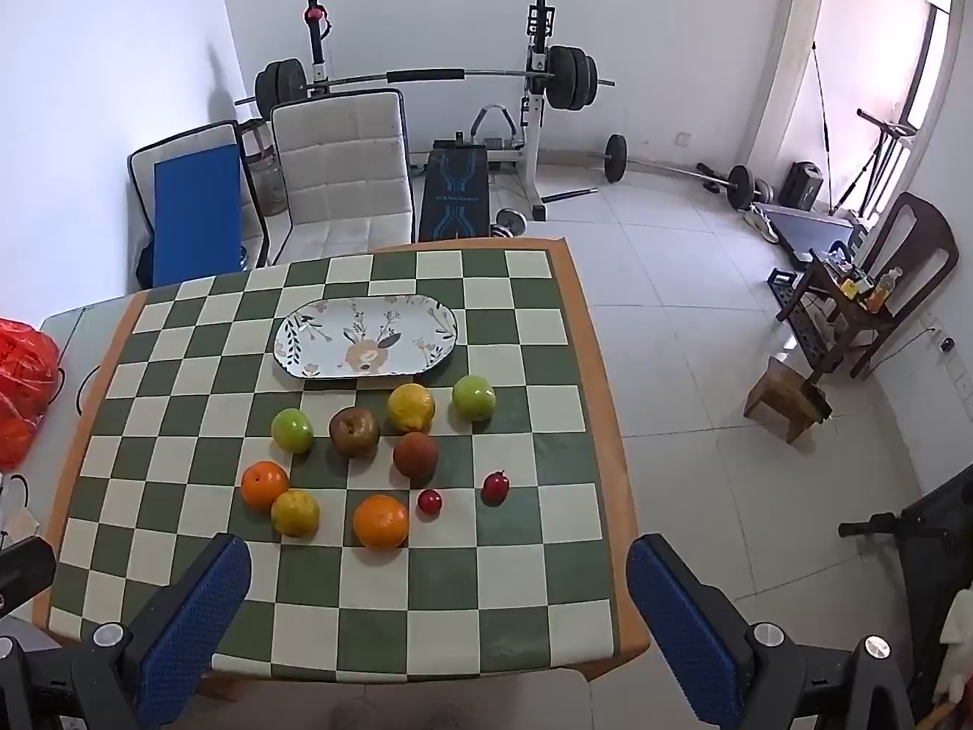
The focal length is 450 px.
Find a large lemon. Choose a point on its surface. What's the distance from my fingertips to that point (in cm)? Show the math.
Where the fingertips would meet: at (440, 531), depth ≈ 12.9 cm
Large lemon: at (410, 407), depth ≈ 55.8 cm
Forward = object depth − fingertip depth = 55.8 − 12.9 = 42.9 cm
Right of the fingertips ≈ -3.4 cm
Down from the fingertips ≈ -3.6 cm
Straight-line distance = √(forward² + right² + down²) = √(42.9² + (-3.4)² + (-3.6)²) = 43.2 cm
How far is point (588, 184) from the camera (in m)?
2.23
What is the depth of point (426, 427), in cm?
60.3
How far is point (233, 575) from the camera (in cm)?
10.4
